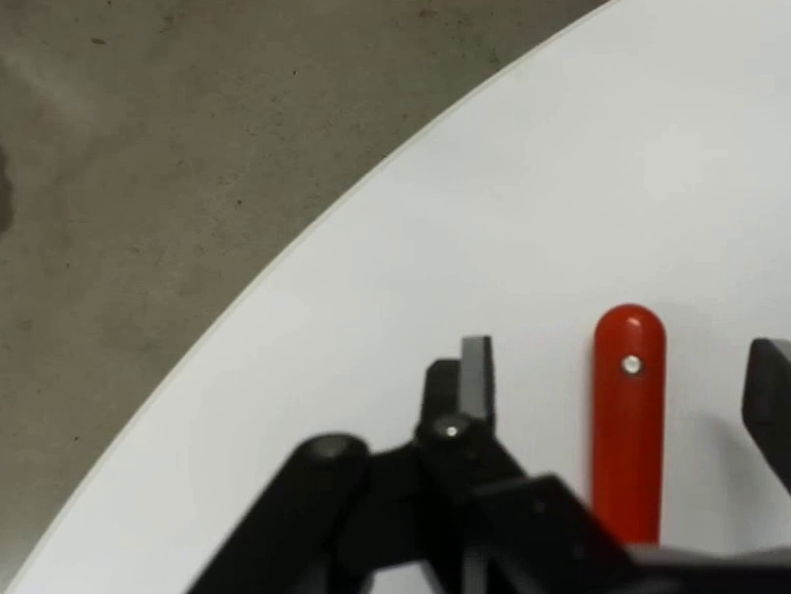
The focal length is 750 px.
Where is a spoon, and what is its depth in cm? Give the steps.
Position in the image: (629, 430)
Endpoints: (591, 423), (664, 424)
Size in the image = sqrt((664 - 591)**2 + (424 - 423)**2) = 73 px
Actual size ~ 1.8 cm
Distance from the camera = focal length * actual size / size in the image = 750 * 1.8 / 73 = 18.5 cm
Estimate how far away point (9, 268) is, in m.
1.030
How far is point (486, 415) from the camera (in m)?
0.131
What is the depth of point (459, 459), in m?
0.115
